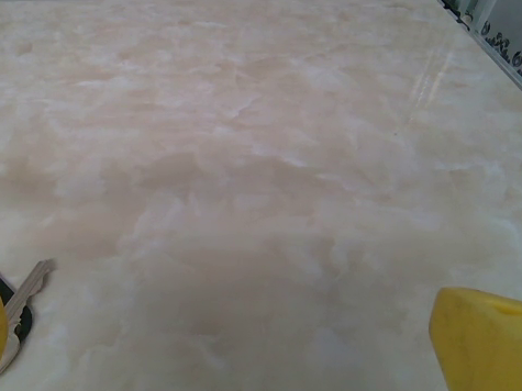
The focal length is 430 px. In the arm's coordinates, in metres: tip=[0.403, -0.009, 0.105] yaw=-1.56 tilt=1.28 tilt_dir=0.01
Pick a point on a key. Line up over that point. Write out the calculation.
Key: at (33, 285)
Spot straight below the gripper: below the image
Offset right in the image ≈ -0.082 m
Offset up in the image ≈ 0.057 m
Image right, in the arm's axes = (cos(yaw), sin(yaw)) = (cos(-1.56), sin(-1.56)) = (0.011, -1.000)
Image up, in the arm's axes = (-sin(yaw), cos(yaw)) = (1.000, 0.011)
Move = offset right × image right + offset up × image up = -0.082 × (0.011, -1.000) + 0.057 × (1.000, 0.011) = (0.056, 0.083) m
Target = tip + move = (0.403, -0.009) + (0.056, 0.083) = (0.459, 0.074) m
Distance to move = √(0.056² + 0.083²) = 0.100 m
Already lined up (within 0.02 m)? 0.100 ≥ 0.02, so no
